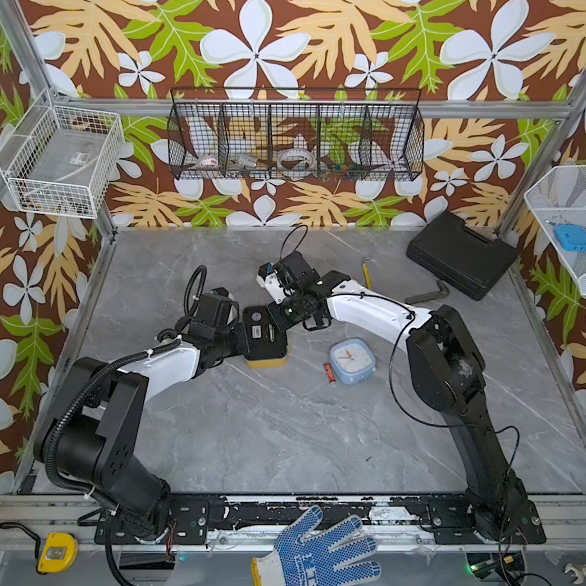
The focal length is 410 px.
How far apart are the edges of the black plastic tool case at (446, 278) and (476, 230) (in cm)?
19.4
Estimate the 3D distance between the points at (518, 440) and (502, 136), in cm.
73.7
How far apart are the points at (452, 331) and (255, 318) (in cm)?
51.9
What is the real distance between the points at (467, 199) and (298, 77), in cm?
60.5
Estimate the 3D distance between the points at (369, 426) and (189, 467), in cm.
38.0
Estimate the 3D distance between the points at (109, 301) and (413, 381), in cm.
80.1
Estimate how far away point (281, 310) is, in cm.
86.5
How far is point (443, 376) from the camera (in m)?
0.568
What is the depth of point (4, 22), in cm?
79.5
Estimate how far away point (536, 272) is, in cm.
111.5
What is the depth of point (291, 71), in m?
0.897
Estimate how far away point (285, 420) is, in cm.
87.8
